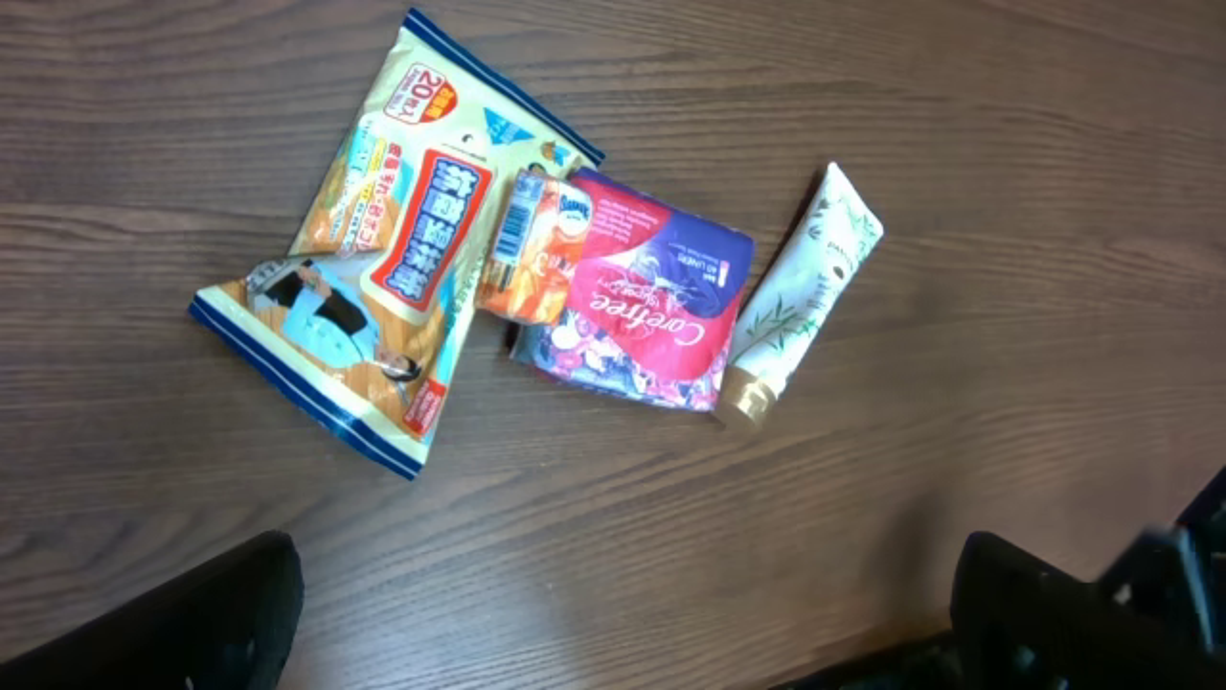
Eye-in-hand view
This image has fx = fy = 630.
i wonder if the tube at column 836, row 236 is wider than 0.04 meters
Yes.
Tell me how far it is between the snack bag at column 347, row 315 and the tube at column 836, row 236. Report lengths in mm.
342 millimeters.
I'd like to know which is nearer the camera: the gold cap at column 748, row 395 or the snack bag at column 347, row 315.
The snack bag.
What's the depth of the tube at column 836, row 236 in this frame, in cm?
46.5 centimeters.
